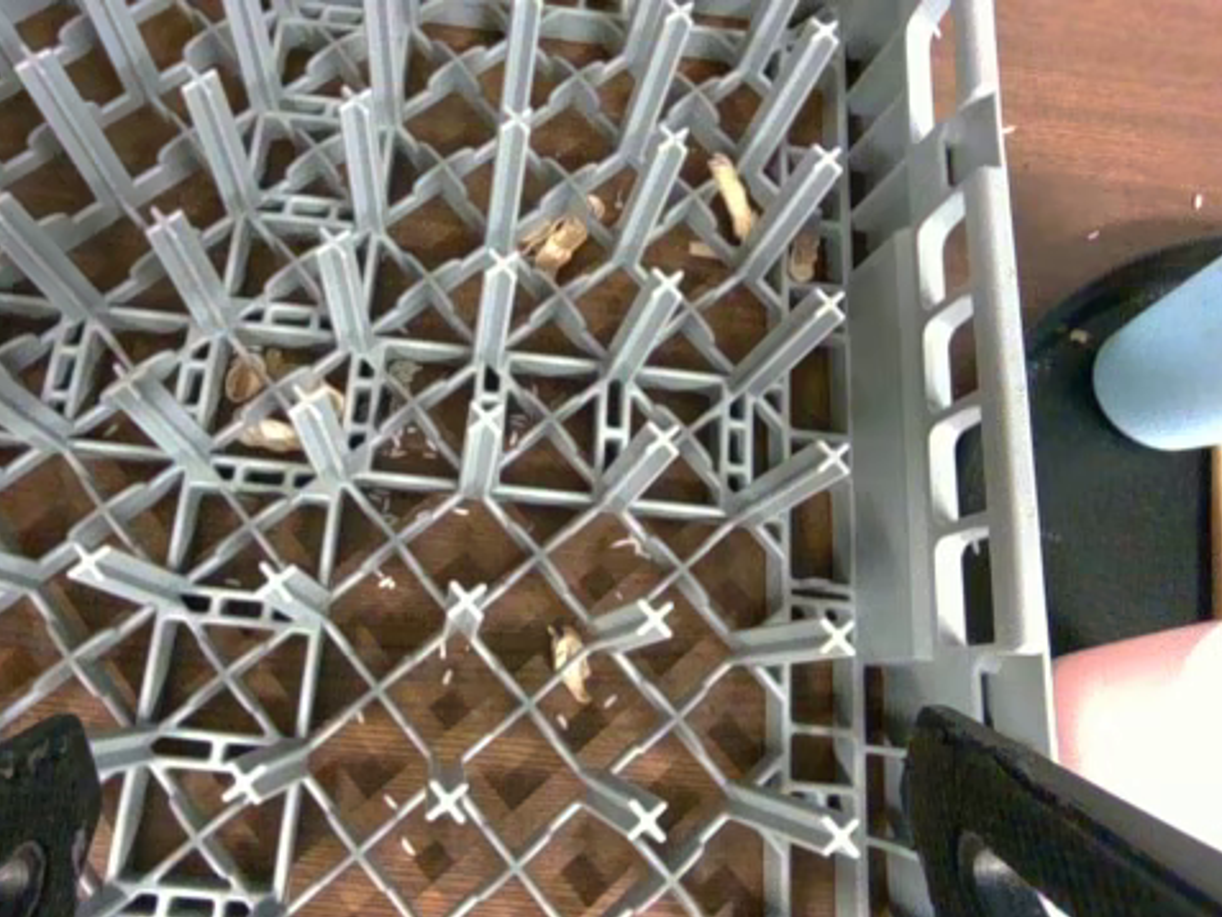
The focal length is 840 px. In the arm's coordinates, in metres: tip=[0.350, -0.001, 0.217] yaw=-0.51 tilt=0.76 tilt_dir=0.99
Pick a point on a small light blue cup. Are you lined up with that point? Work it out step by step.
Small light blue cup: at (1213, 359)
Spot straight below the gripper: (461, 729)
Offset right in the image ≈ 0.272 m
Offset up in the image ≈ 0.132 m
Image right, in the arm's axes = (cos(yaw), sin(yaw)) = (cos(-0.51), sin(-0.51)) = (0.873, -0.488)
Image up, in the arm's axes = (-sin(yaw), cos(yaw)) = (0.488, 0.873)
Move = offset right * image right + offset up * image up = 0.272 * (0.873, -0.488) + 0.132 * (0.488, 0.873) = (0.302, -0.017) m
Goal = tip + move = (0.350, -0.001) + (0.302, -0.017) = (0.652, -0.018) m
Distance to move = sqrt(0.302^2 + (-0.017)^2) = 0.302 m
Lined up (within 0.02 m)? 0.302 >= 0.02, so no
